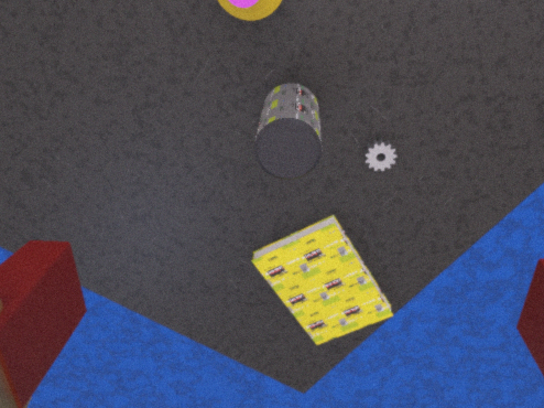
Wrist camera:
Q1. Say the depth of the can at column 289, row 132. Use centimeters. A rough figure will do.
A1. about 42cm

Q2. Is the distance from the camera to the book at column 323, row 280 greater than the distance to the gear at column 382, row 159? Yes or no?
A2. yes

Q3. In this picture, how far from the camera is the surface at column 280, row 77 in centimeters? A rough figure will do.
A3. about 52cm

Q4. Please tell me the depth of the surface at column 354, row 267 as seen from the camera. Use centimeters. A rough figure will do.
A4. about 63cm

Q5. What's the distance from my viewpoint to the surface at column 91, row 296 in centimeters? A rough figure will do.
A5. about 183cm

Q6. Say the depth of the surface at column 448, row 383. Use centimeters. A rough figure will do.
A6. about 198cm

Q7. For this image, is the camera closer to the surface at column 93, row 376 or not, when compared with the surface at column 241, row 253? Yes or no?
A7. no

Q8. How far does the surface at column 196, row 253 lie from the point of view of this shot in centimeters? A rough figure will do.
A8. about 66cm

